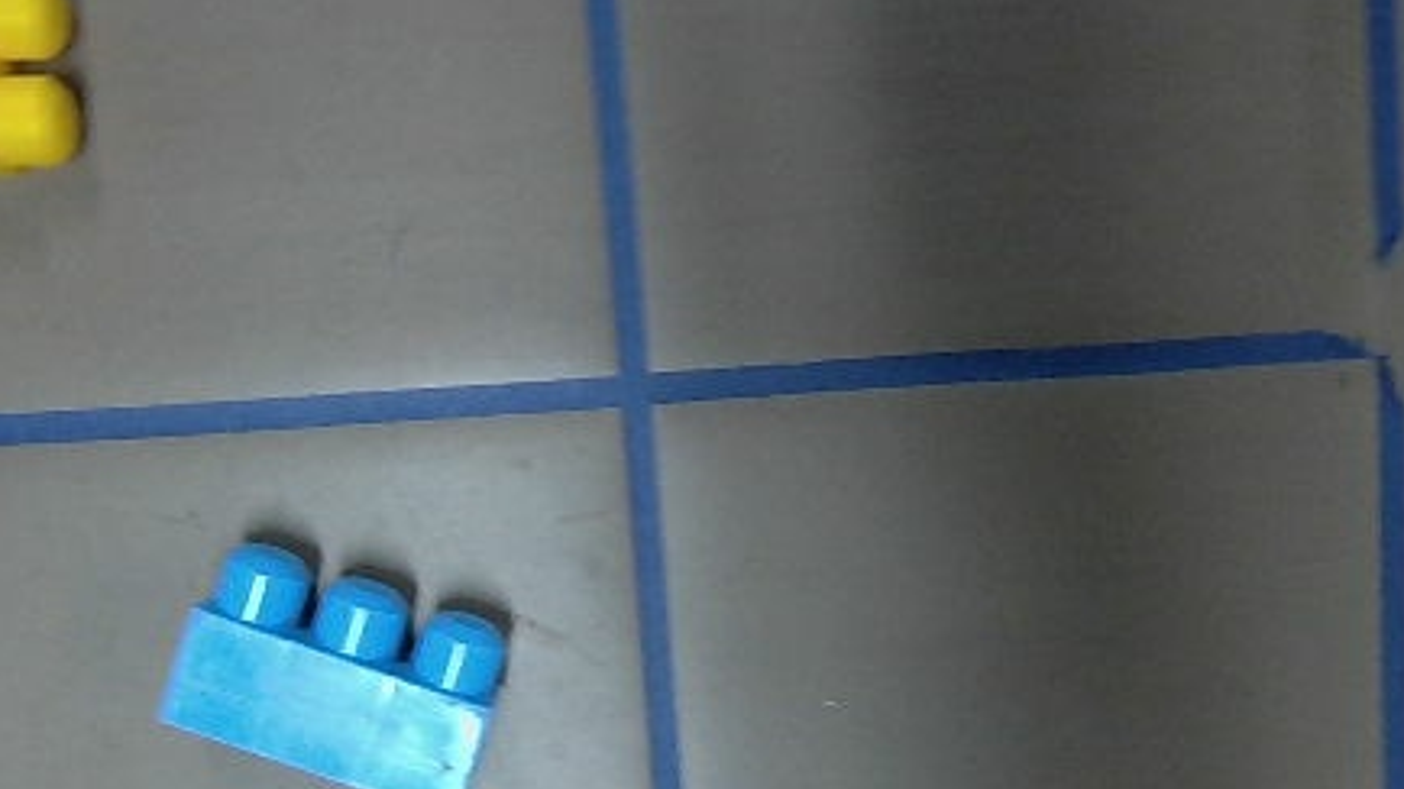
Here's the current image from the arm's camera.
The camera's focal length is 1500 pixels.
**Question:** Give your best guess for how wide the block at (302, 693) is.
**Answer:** 6.1 cm

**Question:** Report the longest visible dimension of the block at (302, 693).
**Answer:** 9.6 cm

